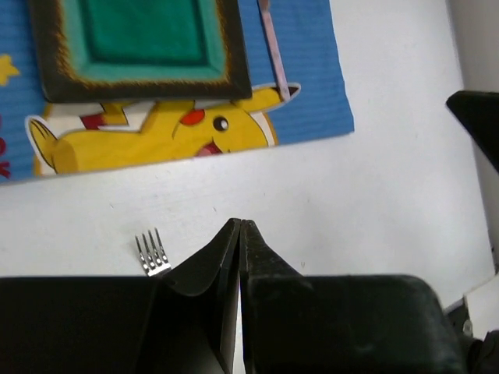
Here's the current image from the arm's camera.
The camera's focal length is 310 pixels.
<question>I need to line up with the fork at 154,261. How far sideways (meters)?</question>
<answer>Left by 0.092 m</answer>
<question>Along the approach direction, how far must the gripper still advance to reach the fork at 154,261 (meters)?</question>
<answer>Approximately 0.057 m</answer>
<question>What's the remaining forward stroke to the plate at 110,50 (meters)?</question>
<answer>Approximately 0.211 m</answer>
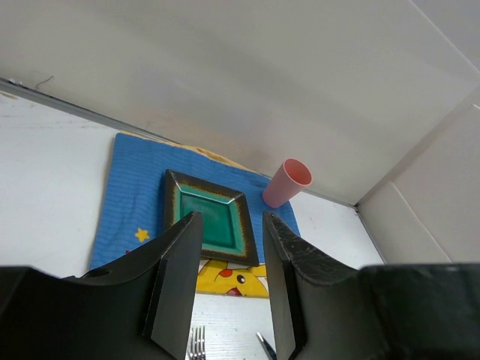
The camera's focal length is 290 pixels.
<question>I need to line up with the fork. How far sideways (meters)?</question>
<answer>Left by 0.062 m</answer>
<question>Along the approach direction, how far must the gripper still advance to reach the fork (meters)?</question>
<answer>Approximately 0.019 m</answer>
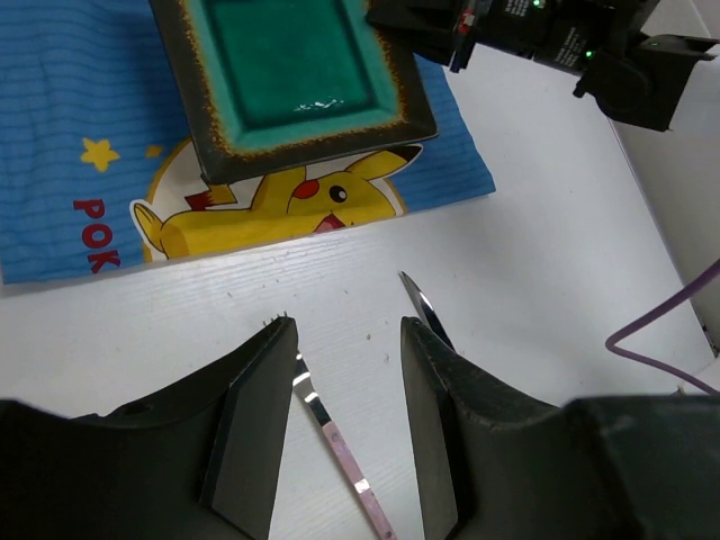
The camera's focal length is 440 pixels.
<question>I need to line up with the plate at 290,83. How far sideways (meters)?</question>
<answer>Left by 0.052 m</answer>
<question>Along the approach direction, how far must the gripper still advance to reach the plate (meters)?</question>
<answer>Approximately 0.266 m</answer>
